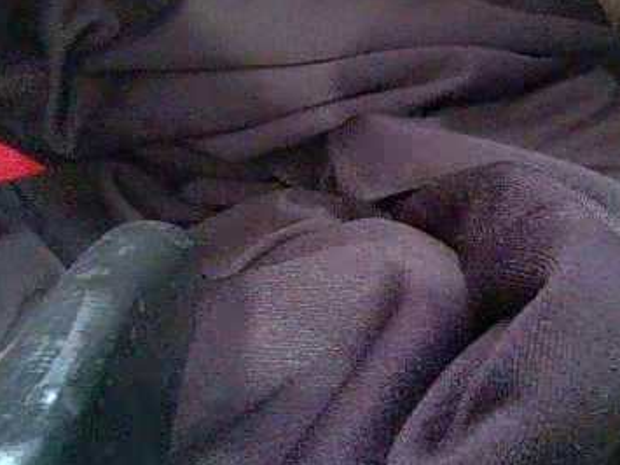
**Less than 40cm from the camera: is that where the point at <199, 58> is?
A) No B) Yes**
B

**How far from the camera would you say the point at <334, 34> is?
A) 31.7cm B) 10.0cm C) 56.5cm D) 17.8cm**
D

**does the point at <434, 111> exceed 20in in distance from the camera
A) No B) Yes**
A

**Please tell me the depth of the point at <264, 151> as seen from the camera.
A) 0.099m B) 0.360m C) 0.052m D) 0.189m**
D

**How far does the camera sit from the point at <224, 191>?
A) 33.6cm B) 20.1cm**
B

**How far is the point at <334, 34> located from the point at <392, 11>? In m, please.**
0.016m

